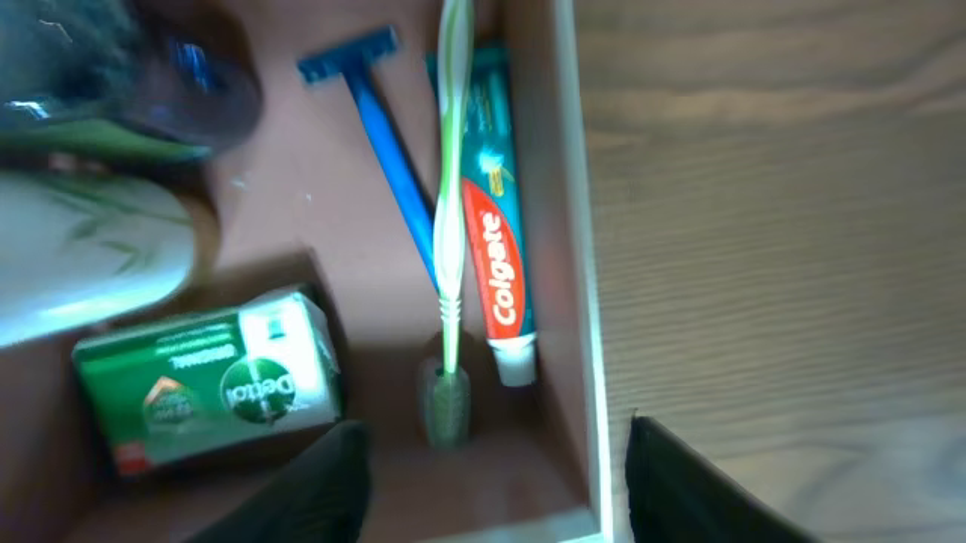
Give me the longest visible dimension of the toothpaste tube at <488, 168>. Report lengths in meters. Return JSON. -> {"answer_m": 0.140}
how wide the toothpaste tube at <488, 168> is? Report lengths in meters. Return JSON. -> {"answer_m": 0.022}
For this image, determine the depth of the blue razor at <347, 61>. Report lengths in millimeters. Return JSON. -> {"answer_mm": 198}
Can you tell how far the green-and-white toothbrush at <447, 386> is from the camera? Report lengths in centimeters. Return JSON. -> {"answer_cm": 21.2}
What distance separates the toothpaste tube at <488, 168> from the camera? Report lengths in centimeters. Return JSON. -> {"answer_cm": 19.8}
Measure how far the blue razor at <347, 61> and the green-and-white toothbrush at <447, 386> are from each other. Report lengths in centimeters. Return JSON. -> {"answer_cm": 14.2}
